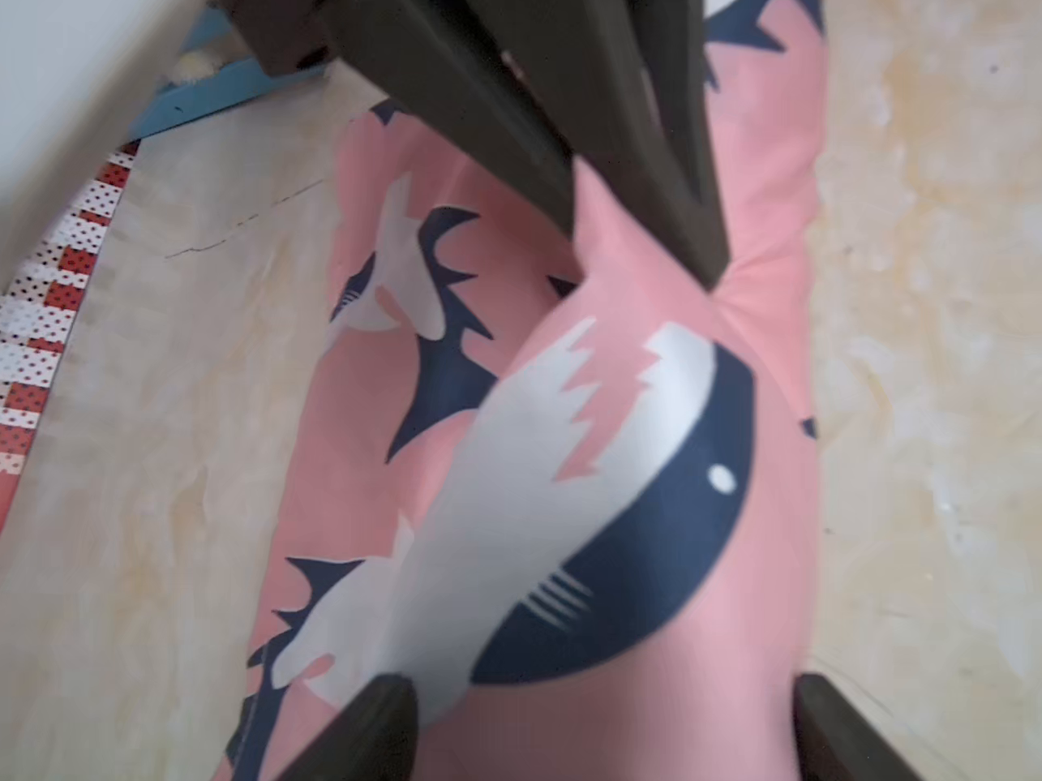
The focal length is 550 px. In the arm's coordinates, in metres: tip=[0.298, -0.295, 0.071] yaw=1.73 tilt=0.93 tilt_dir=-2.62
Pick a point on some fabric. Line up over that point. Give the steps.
Fabric: pixel (546, 531)
Spot straight below the gripper: (588, 707)
Gap right in the image: about 0.002 m
Gap up in the image: about 0.026 m
Image right, in the arm's axes = (cos(yaw), sin(yaw)) = (cos(1.73), sin(1.73)) = (-0.159, 0.987)
Image up, in the arm's axes = (-sin(yaw), cos(yaw)) = (-0.987, -0.159)
Move = gap right * image right + gap up * image up = 0.002 * (-0.159, 0.987) + 0.026 * (-0.987, -0.159) = (-0.026, -0.002) m
Target = tip + move = (0.298, -0.295) + (-0.026, -0.002) = (0.272, -0.297) m
Length of the move = sqrt((-0.026)^2 + (-0.002)^2) = 0.026 m
Lined up to begin with (within 0.02 m)? 0.026 >= 0.02, so no
